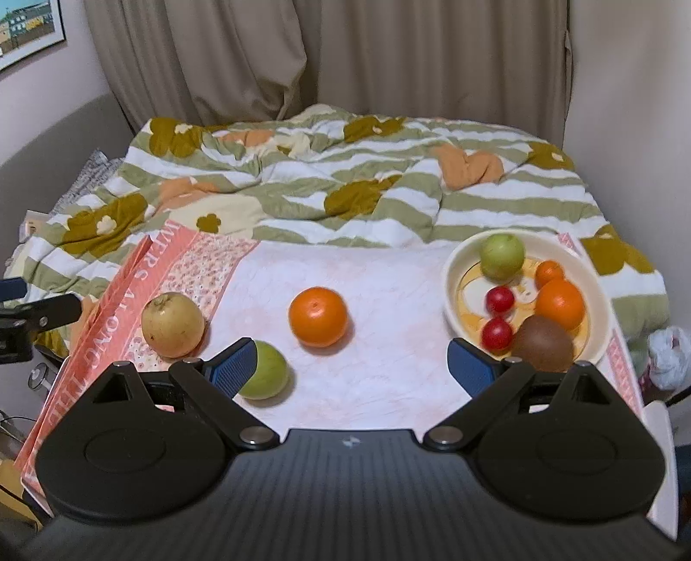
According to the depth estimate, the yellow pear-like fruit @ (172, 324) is 28.5 cm from the camera.
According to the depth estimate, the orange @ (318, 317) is 29.0 cm from the camera.
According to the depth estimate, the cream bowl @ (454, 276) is 33.5 cm from the camera.
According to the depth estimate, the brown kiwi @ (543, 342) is 24.1 cm from the camera.
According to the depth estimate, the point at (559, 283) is 27.7 cm from the camera.
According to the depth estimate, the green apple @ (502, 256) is 31.9 cm from the camera.
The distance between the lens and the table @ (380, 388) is 27.6 cm.
